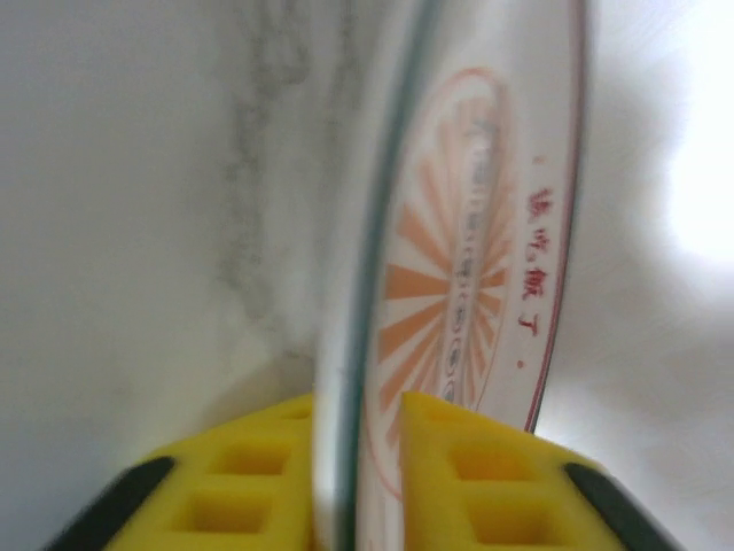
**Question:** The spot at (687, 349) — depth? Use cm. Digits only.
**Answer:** 25.6

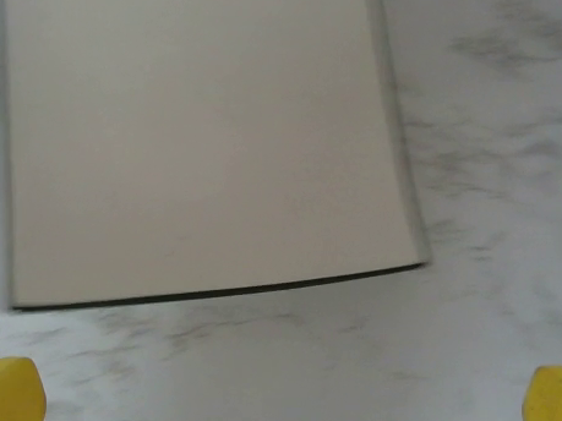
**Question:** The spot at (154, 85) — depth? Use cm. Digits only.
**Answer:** 28.7

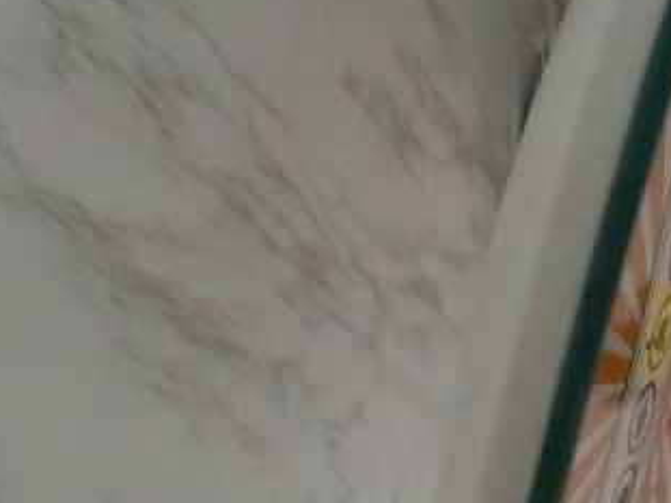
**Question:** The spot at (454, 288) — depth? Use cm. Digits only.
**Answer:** 41.7

